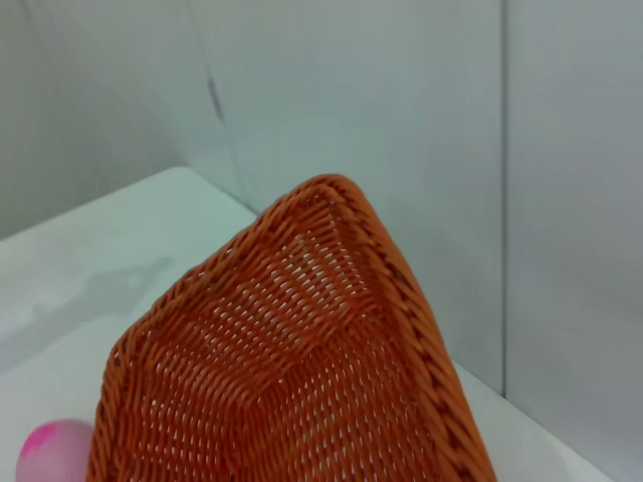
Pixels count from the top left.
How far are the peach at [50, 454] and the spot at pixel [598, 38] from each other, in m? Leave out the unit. 0.449
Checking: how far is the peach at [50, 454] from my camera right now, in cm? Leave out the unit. 45.6
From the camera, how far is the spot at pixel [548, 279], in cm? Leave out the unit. 36.8
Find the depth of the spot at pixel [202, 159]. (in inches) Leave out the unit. 30.2
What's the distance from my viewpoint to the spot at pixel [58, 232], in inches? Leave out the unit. 29.9
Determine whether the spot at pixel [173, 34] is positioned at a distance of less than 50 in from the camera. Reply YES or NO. YES
